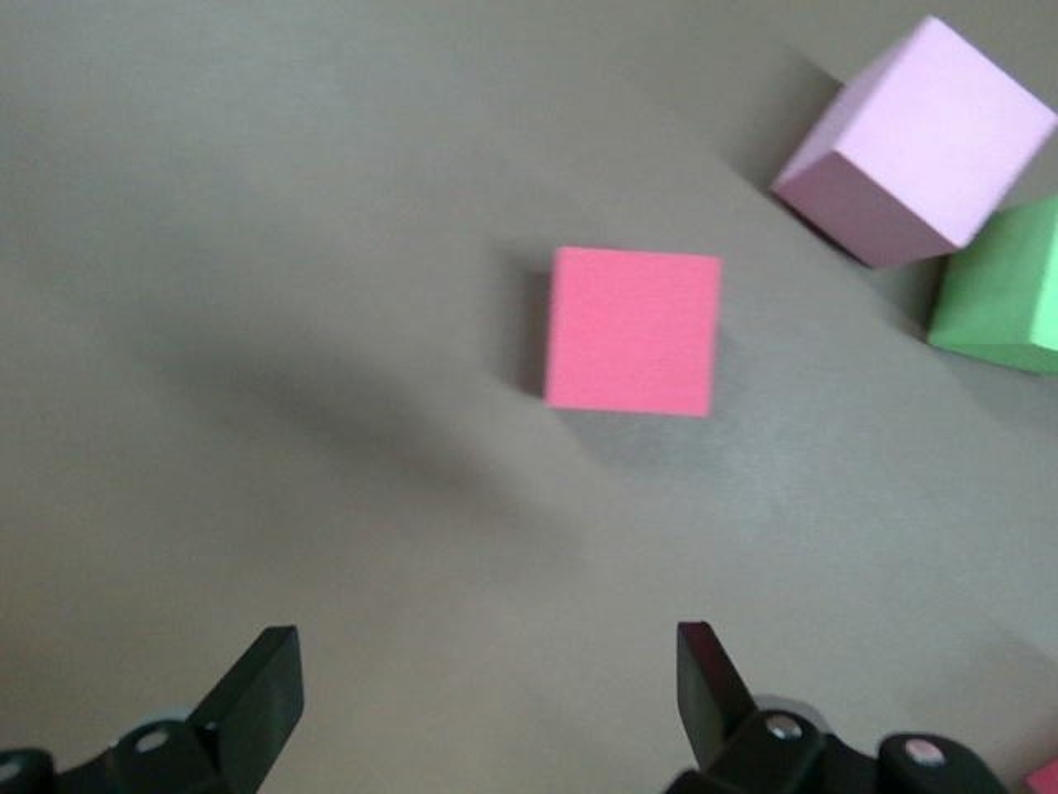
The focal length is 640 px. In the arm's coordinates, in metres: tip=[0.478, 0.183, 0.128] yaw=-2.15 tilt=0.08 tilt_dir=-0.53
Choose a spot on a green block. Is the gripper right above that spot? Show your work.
Green block: at (997, 306)
Spot straight below the gripper: (508, 518)
Gap right in the image ≈ 0.203 m
Gap up in the image ≈ 0.091 m
Image right, in the arm's axes = (cos(yaw), sin(yaw)) = (cos(-2.15), sin(-2.15)) = (-0.547, -0.837)
Image up, in the arm's axes = (-sin(yaw), cos(yaw)) = (0.837, -0.547)
Move = gap right × image right + gap up × image up = 0.203 × (-0.547, -0.837) + 0.091 × (0.837, -0.547) = (-0.035, -0.220) m
New position = tip + move = (0.478, 0.183) + (-0.035, -0.220) = (0.443, -0.037) m
Distance to move = √((-0.035)² + (-0.220)²) = 0.223 m
Lined up (within 0.02 m)? 0.223 ≥ 0.02, so no
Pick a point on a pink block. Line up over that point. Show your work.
Pink block: at (633, 313)
Spot straight below the gripper: (508, 518)
Gap right in the image ≈ 0.050 m
Gap up in the image ≈ 0.088 m
Image right, in the arm's axes = (cos(yaw), sin(yaw)) = (cos(-2.15), sin(-2.15)) = (-0.547, -0.837)
Image up, in the arm's axes = (-sin(yaw), cos(yaw)) = (0.837, -0.547)
Move = gap right × image right + gap up × image up = 0.050 × (-0.547, -0.837) + 0.088 × (0.837, -0.547) = (0.046, -0.090) m
New position = tip + move = (0.478, 0.183) + (0.046, -0.090) = (0.524, 0.093) m
Distance to move = √(0.046² + (-0.090)²) = 0.101 m
Lined up before the move (within 0.02 m)? 0.101 ≥ 0.02, so no
